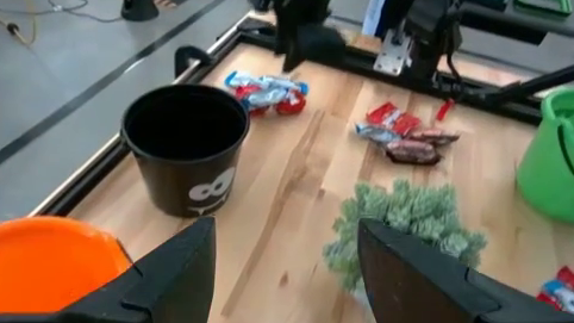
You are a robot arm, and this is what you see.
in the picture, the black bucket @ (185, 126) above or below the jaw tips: Above.
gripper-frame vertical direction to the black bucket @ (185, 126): Down.
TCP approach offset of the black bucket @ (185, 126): 420 mm.
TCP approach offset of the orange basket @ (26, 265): 180 mm.
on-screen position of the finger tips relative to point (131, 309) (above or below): Above.
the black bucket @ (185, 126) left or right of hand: Left.
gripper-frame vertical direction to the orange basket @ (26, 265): Down.
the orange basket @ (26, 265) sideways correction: Left 204 mm.
